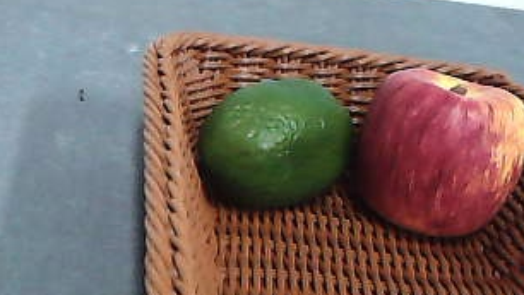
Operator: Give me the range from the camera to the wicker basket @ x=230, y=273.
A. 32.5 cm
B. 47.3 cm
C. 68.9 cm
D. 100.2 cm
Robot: A. 32.5 cm
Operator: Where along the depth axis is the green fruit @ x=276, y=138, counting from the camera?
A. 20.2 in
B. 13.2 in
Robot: B. 13.2 in
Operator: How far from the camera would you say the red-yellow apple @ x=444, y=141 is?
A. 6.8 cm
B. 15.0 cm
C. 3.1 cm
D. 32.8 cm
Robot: D. 32.8 cm
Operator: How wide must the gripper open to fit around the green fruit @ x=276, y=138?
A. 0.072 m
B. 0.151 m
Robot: A. 0.072 m
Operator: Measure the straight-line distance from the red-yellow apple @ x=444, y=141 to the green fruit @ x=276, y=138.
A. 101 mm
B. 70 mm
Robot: B. 70 mm
